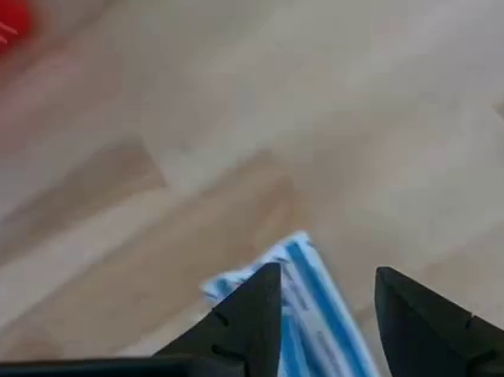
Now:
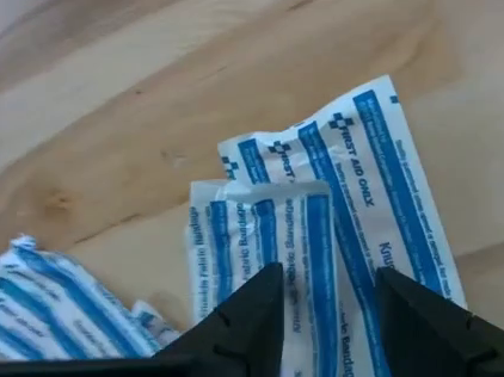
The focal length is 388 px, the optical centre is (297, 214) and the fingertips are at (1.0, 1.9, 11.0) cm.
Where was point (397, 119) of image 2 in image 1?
[312, 255]
